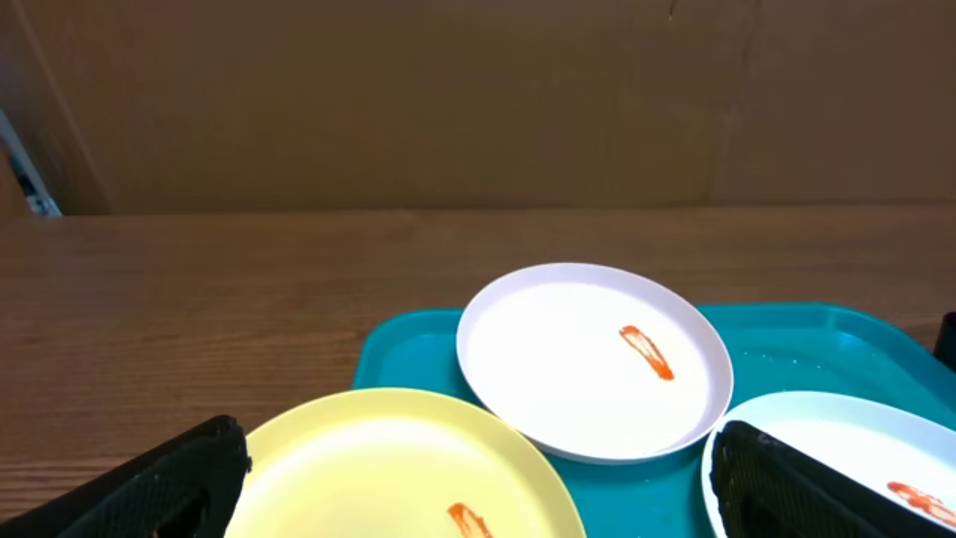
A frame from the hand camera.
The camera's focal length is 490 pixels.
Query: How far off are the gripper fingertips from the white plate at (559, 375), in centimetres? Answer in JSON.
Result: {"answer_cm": 25.8}
